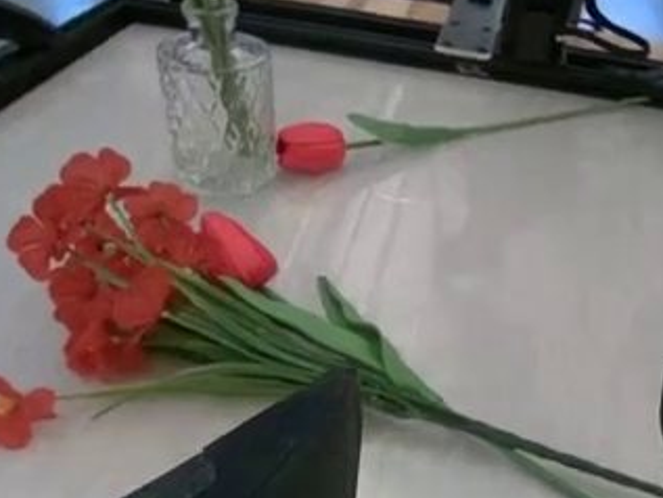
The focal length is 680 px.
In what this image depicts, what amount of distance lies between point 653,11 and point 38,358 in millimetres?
3569

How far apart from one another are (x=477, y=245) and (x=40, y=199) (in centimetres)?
22.8

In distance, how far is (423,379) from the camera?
0.318m

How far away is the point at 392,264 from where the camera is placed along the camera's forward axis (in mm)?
387

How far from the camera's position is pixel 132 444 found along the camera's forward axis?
0.959ft

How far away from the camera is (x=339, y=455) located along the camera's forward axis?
0.090 metres

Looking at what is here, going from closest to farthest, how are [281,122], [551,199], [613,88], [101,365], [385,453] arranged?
[385,453], [101,365], [551,199], [281,122], [613,88]

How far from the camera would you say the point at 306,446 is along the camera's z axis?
78 millimetres

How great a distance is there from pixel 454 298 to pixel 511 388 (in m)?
0.067

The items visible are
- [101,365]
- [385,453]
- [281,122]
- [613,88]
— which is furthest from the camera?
[613,88]

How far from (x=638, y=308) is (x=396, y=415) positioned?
161mm

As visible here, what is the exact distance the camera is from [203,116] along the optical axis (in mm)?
403

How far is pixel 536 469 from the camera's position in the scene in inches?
10.79

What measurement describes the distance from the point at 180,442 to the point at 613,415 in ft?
0.634

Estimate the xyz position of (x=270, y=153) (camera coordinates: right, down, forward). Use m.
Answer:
(-0.036, -0.059, 0.443)

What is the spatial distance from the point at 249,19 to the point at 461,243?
0.349 metres

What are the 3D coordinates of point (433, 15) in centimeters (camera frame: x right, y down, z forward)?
(10.9, -24.3, 71.0)

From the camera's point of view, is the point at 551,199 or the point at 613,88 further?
the point at 613,88

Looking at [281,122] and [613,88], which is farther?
[613,88]

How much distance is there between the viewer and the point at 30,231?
1.027ft

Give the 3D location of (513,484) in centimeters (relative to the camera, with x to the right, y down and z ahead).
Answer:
(7.6, 9.8, 27.0)

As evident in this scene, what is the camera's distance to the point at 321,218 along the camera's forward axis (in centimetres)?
42.1
